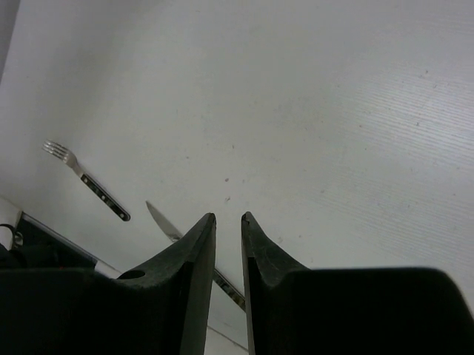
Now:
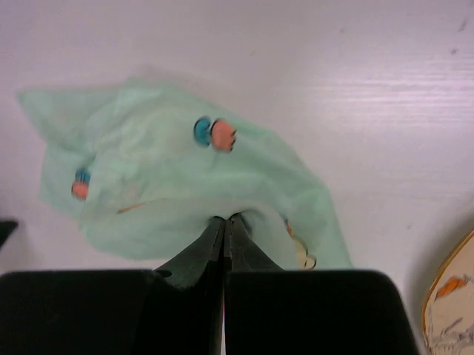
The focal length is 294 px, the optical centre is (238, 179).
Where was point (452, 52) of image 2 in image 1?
out of view
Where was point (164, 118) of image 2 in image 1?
out of view
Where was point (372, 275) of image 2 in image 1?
on the gripper
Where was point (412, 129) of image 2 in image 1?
out of view
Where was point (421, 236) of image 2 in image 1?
out of view
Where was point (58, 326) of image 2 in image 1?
on the gripper
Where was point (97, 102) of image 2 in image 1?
out of view
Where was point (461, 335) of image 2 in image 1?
out of view
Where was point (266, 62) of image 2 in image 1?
out of view
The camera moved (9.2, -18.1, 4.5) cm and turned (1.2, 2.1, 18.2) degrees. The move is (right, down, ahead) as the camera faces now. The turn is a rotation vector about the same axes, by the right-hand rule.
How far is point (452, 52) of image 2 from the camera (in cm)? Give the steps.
Same point in image 1: out of view, so can't triangulate
Depth ~ 24.3 cm
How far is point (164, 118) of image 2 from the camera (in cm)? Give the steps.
Same point in image 1: out of view, so can't triangulate
Depth ~ 32.0 cm
